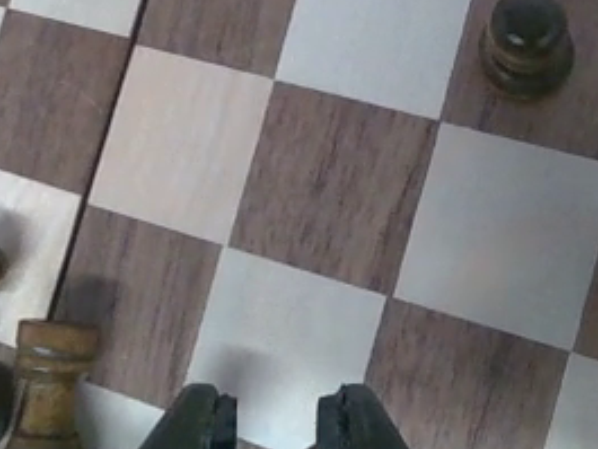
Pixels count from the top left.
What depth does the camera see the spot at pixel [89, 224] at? 16.3cm
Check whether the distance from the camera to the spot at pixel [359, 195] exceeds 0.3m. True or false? False
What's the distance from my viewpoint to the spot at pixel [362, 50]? 15.2cm
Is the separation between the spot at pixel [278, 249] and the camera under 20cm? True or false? True
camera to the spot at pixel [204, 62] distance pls 15.9cm
